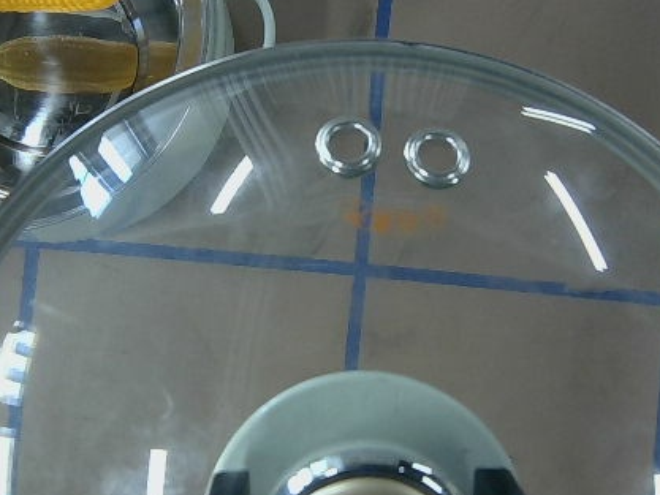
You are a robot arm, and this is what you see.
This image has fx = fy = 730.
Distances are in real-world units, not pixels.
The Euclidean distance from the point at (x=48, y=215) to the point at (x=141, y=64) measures 279mm.
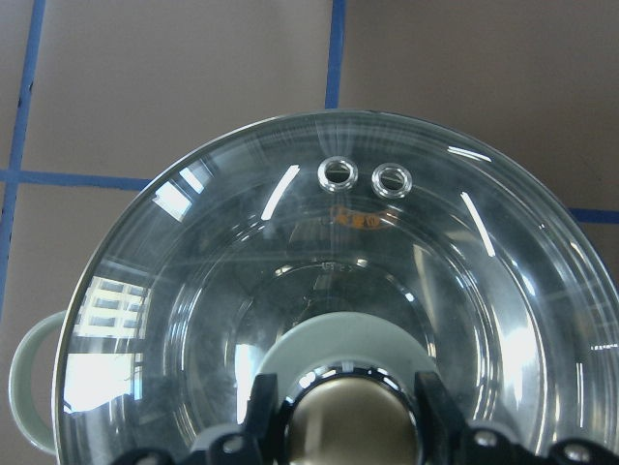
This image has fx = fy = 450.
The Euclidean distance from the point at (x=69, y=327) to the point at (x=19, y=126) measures 242mm.
